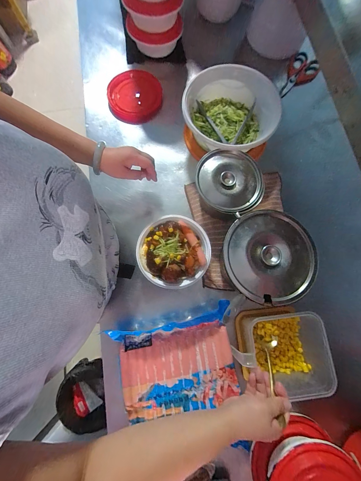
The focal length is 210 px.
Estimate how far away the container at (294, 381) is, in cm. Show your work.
Edges: (233, 355), (332, 356)
Actual size ~ 20.7 cm
Apparent size = sqrt((332 - 233)**2 + (356 - 355)**2) = 99 px
Distance from the camera = focal length * actual size / apparent size = 210 * 20.7 / 99 = 43.9 cm
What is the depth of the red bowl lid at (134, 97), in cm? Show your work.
Edges: (107, 96), (163, 96)
Actual size ~ 16.7 cm
Apparent size = 163 - 107 = 56 px
Distance from the camera = focal length * actual size / apparent size = 210 * 16.7 / 56 = 62.6 cm
